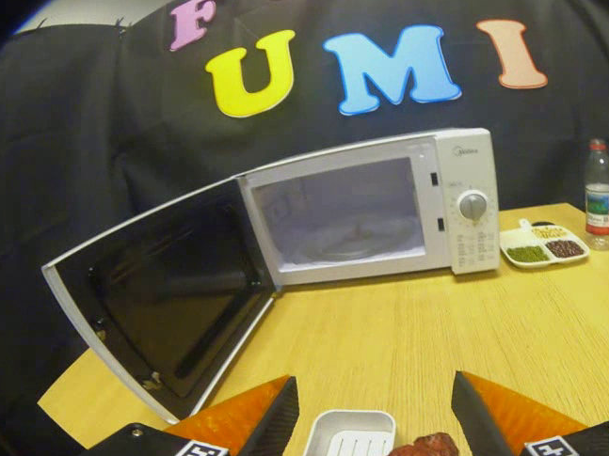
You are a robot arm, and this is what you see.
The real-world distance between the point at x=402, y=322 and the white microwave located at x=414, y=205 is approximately 19.8 cm.
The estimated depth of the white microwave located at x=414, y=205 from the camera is 43.5 cm.
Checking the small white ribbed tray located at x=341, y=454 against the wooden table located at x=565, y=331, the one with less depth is the small white ribbed tray.
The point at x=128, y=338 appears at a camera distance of 24.1 cm.
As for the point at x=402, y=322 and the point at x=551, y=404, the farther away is the point at x=402, y=322.
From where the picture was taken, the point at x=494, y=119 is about 66.6 cm away.
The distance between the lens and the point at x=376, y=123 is 78.5 cm.
